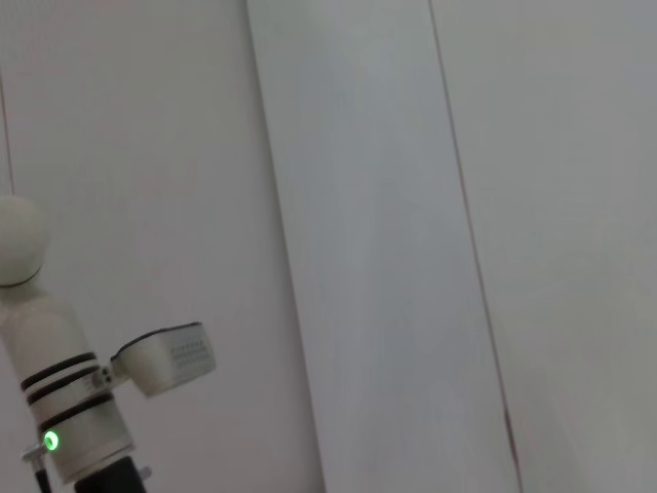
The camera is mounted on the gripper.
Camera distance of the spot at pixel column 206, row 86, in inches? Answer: Approx. 37.4 inches.
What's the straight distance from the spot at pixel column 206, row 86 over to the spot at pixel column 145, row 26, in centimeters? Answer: Approx. 11.8 centimeters.
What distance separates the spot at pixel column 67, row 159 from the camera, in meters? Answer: Approx. 0.871 meters.
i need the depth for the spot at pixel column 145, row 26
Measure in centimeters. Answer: Approx. 91.1 centimeters.
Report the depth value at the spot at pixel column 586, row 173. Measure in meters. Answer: Approx. 0.480 meters.
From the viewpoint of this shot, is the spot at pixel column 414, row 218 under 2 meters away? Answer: Yep.
